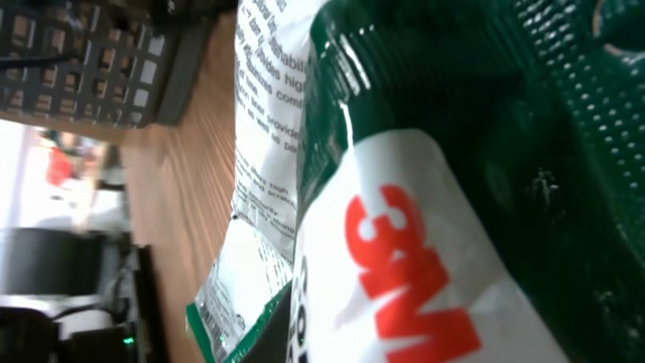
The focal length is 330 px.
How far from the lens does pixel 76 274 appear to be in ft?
6.725

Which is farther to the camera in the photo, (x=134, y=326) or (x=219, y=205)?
(x=134, y=326)

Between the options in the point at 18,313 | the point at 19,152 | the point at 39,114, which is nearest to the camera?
the point at 18,313

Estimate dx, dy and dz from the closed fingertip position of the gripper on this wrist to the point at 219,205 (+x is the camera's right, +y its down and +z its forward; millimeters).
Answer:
(-94, -12, 214)

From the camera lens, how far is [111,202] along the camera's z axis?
7.303ft

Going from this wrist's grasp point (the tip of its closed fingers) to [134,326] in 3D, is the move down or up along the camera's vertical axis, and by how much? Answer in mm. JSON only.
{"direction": "down", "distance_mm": 127}

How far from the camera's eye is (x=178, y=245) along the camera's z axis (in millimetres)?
375

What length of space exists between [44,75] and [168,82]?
12.2 cm

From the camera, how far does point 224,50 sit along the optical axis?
357mm

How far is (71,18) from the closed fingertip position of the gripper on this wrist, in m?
0.395

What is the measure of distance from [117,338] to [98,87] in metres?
0.279

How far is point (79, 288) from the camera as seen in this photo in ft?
6.739

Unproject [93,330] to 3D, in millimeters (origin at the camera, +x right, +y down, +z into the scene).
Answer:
(-237, 157, 338)

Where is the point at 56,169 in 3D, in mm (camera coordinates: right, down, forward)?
(-1507, -61, 1858)

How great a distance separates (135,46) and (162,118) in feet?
0.302

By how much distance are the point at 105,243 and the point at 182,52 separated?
91.37 inches

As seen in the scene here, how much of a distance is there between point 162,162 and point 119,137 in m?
0.381

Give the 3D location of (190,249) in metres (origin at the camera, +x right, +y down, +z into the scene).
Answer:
(-0.137, 0.073, 0.347)

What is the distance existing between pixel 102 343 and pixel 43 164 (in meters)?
2.008

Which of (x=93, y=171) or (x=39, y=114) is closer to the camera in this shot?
(x=39, y=114)

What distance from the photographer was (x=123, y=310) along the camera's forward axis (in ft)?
1.283

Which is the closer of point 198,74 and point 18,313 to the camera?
point 18,313

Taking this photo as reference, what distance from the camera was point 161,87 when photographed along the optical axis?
0.410 metres

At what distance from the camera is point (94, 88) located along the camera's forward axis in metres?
0.371

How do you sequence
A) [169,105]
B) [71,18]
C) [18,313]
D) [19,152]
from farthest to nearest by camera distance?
[19,152]
[169,105]
[71,18]
[18,313]

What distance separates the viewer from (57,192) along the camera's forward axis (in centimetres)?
190.3
